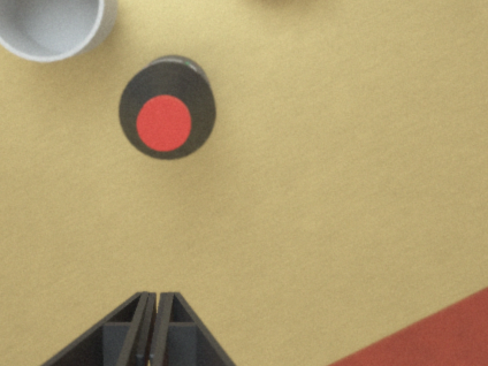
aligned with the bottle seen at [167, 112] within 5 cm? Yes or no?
Yes.

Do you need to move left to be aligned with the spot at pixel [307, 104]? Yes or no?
No.

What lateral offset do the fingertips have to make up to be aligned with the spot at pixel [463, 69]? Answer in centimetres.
22.3 cm right.

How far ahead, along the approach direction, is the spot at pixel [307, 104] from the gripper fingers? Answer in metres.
0.381 m.

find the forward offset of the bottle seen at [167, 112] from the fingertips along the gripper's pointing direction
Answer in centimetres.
21.4 cm.

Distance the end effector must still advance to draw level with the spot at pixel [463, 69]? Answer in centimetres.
38.3 cm.

